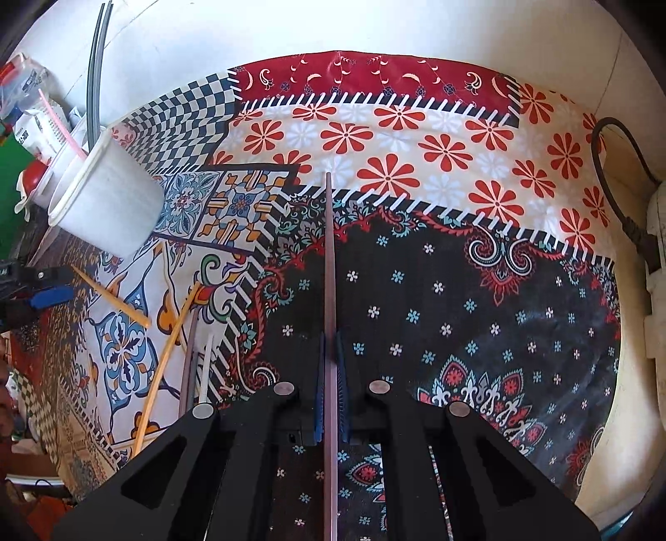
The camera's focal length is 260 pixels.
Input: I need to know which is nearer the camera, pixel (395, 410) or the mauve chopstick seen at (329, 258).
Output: That would be pixel (395, 410).
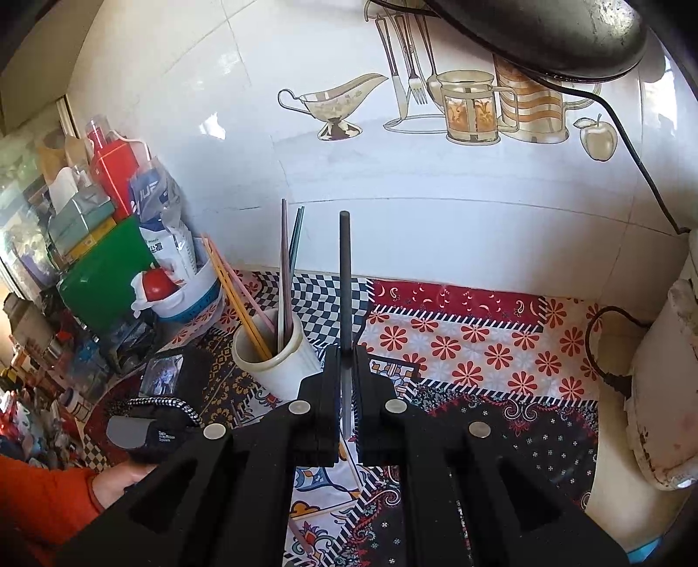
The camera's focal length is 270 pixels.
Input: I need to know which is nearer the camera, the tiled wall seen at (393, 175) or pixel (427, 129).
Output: That would be pixel (427, 129).
